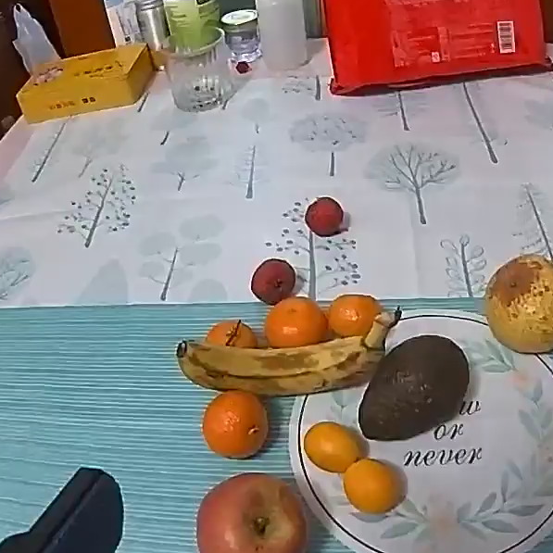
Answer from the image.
Of the dark avocado and the red package @ (414,18), which lies nearer to the camera? Answer: dark avocado
How wide do my fingers need to spread to hold the dark avocado, in cm? No need to be exact. Leave out the unit. Answer: 8
Give the 3D distance separating the red apple @ (250,520) and the dark avocado @ (420,386). Measure in cm. No need to be exact. Leave out the unit. Answer: 13
